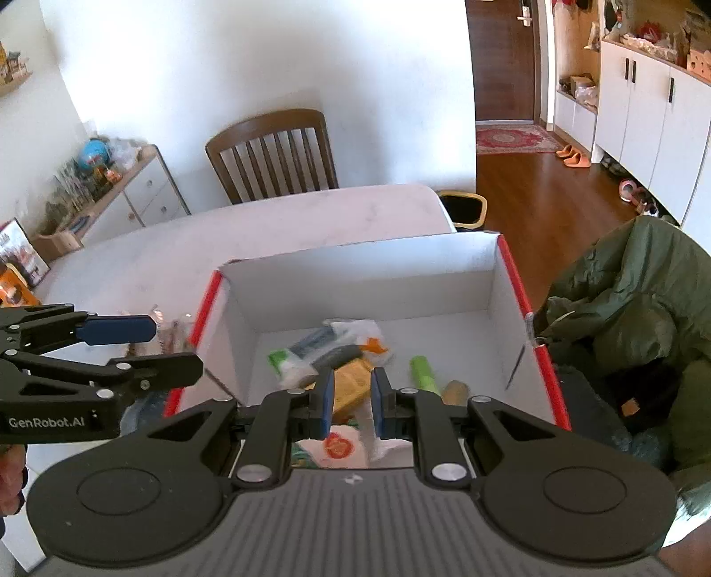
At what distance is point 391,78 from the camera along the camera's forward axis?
985 millimetres

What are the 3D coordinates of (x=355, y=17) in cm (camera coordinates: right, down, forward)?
(0.8, -92.4, 81.3)

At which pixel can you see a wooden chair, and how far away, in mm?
(271, 153), 1131 mm

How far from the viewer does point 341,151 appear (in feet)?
3.980

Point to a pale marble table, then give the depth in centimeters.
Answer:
[275,231], 53.9 centimeters

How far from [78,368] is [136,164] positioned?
4.549ft

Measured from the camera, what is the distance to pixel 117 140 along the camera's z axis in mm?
1064

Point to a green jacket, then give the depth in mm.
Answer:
[630, 293], 416 mm

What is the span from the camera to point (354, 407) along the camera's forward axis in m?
0.282

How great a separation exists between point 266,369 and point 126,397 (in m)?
0.251

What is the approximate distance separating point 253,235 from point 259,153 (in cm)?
74.6

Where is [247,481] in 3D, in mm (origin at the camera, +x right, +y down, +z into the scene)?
(-19, 34, 53)

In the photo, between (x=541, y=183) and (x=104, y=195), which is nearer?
(x=104, y=195)

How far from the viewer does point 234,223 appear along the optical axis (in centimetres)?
58.6

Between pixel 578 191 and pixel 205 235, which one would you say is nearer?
pixel 205 235

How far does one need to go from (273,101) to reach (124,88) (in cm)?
67.1

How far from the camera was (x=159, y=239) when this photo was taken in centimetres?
62.2

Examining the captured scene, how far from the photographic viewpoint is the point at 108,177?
97.8 centimetres

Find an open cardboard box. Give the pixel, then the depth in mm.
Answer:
[364, 284], 333 mm

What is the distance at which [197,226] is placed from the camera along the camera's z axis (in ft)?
2.021

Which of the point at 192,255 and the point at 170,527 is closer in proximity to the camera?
the point at 170,527
